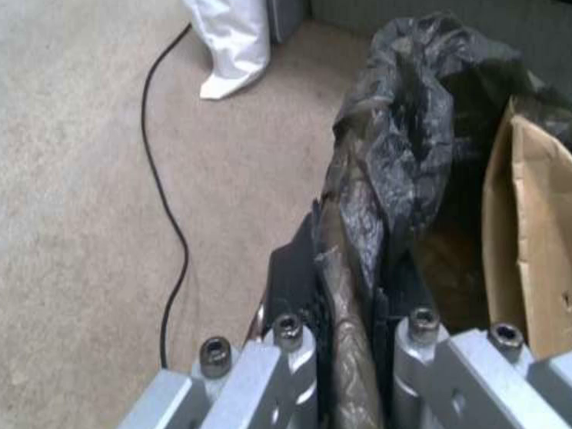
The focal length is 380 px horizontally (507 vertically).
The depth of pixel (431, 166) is 12.9 centimetres.
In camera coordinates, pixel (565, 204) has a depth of 15.8 centimetres.
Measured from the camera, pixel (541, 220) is 16.3 centimetres away.
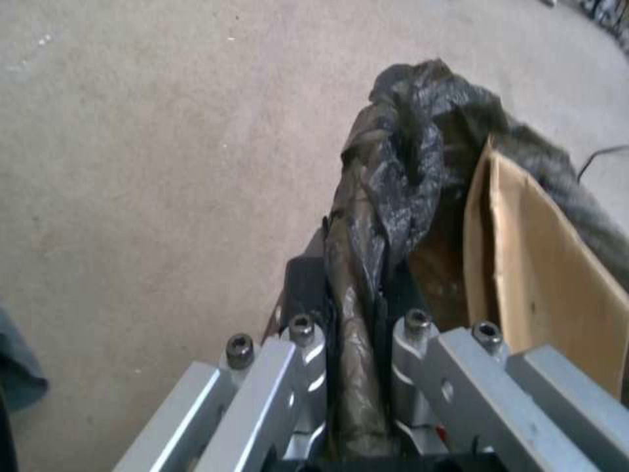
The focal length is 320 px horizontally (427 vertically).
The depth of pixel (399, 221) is 12.0 centimetres.
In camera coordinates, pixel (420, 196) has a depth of 12.7 centimetres.
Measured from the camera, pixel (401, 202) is 12.3 centimetres away.
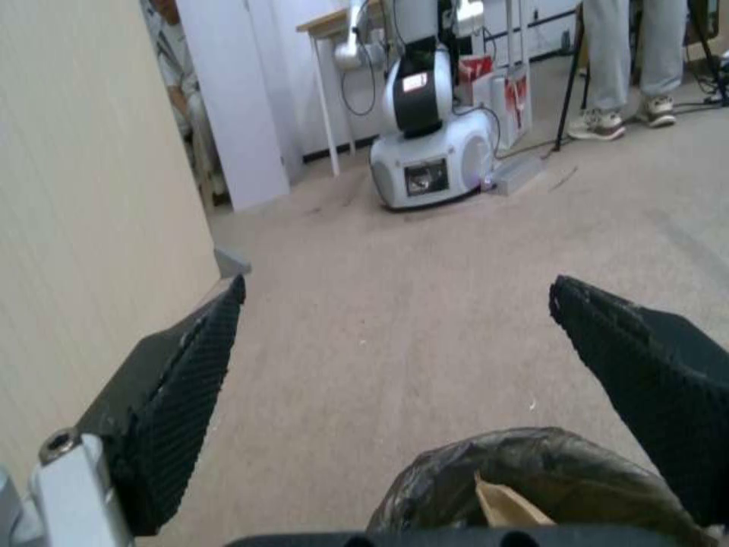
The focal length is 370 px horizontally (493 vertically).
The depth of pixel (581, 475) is 26.4 centimetres.
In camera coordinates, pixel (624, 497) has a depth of 25.1 centimetres.
